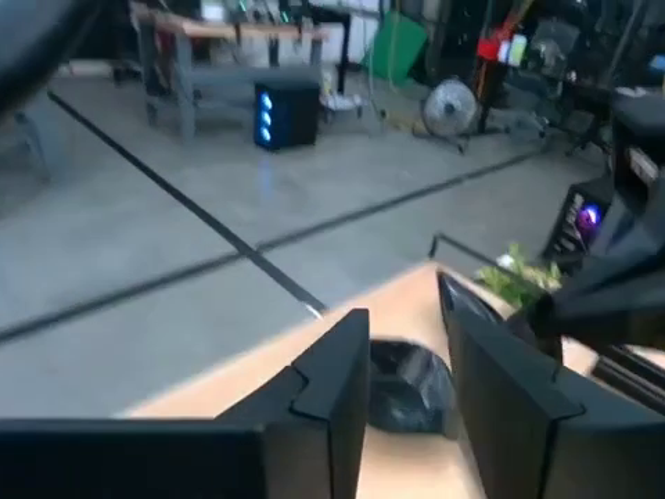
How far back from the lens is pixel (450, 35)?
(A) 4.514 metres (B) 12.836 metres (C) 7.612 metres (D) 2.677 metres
(A)
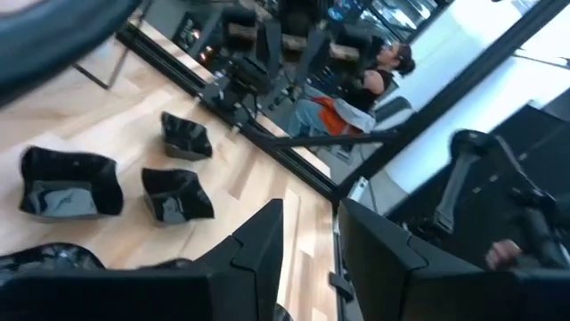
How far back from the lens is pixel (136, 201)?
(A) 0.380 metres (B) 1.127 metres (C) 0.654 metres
(A)
